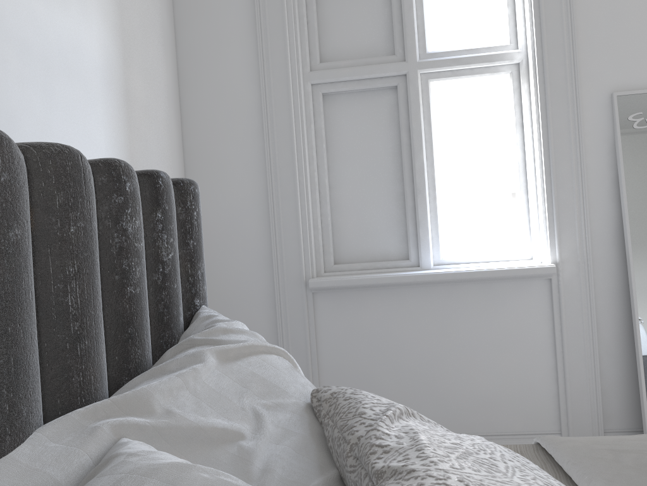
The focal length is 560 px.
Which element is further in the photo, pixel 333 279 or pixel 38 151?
pixel 333 279

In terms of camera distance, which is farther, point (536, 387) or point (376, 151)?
point (376, 151)

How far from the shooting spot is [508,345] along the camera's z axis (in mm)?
2529

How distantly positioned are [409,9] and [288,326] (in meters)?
1.59

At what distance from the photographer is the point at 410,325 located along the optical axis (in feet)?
8.46

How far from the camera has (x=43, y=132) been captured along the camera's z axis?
1.59 meters

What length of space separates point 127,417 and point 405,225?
6.87 ft

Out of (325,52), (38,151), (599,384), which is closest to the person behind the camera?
(38,151)

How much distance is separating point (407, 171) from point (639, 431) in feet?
5.05

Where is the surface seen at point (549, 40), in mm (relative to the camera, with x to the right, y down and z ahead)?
(997, -886, 2474)

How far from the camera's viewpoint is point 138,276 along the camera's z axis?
3.22ft

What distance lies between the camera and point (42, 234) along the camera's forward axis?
0.75m

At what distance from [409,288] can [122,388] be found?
1843 mm

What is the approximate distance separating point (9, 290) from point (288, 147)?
6.68 feet

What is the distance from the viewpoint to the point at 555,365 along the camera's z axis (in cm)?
251

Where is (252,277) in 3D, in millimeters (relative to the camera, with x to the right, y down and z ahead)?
(-338, 173, 2662)

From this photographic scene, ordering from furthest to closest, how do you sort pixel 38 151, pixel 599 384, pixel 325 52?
pixel 325 52
pixel 599 384
pixel 38 151

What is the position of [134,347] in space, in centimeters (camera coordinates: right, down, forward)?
(-32, 18, 95)

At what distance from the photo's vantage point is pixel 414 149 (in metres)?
2.63

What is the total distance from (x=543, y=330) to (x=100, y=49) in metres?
2.14

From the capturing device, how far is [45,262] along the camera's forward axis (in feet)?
2.45

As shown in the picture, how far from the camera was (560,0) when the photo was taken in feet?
8.09

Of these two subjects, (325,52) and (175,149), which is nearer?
(175,149)
